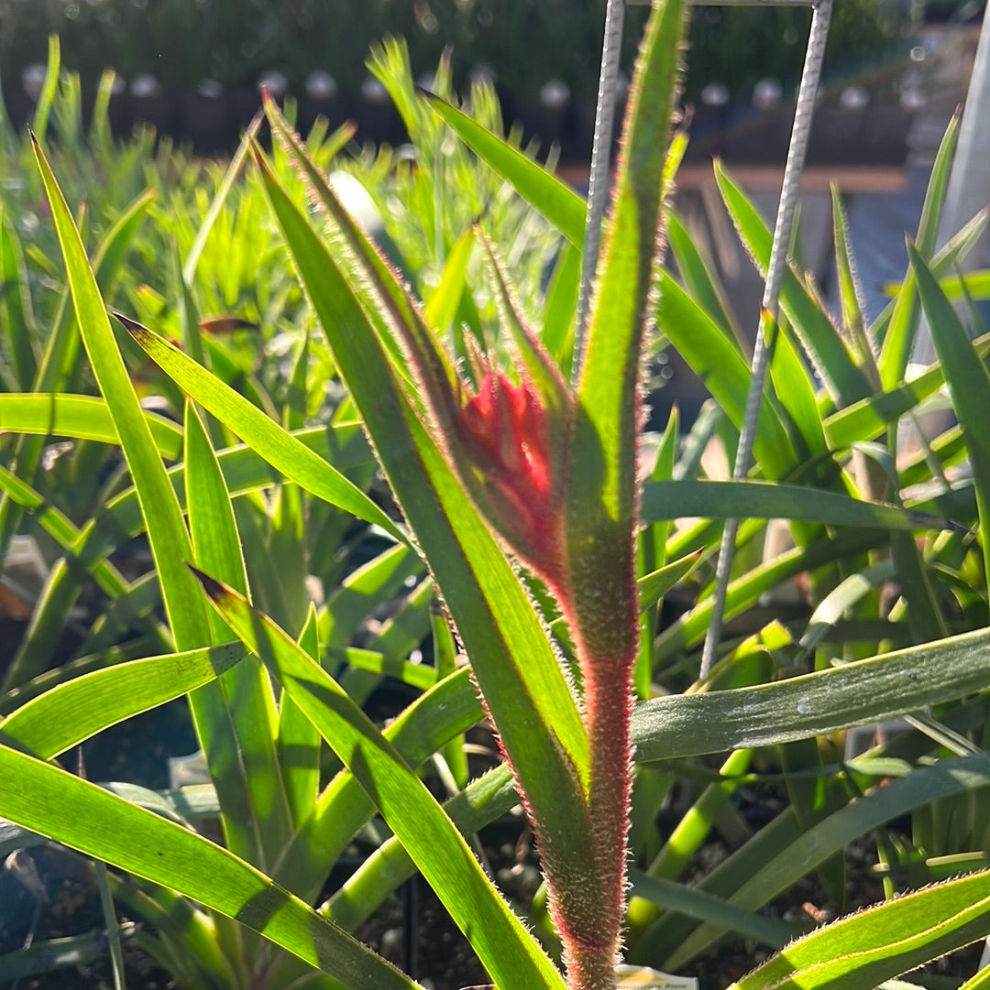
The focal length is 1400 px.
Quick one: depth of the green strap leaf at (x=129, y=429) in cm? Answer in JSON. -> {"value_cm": 45.0}
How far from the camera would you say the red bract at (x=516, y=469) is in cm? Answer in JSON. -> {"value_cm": 32.7}
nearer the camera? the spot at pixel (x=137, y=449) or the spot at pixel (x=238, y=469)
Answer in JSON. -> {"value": "spot at pixel (x=137, y=449)"}
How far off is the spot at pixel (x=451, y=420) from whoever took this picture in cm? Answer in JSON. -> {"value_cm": 32.2}
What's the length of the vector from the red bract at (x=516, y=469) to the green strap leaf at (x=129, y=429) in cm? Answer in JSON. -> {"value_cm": 17.5}
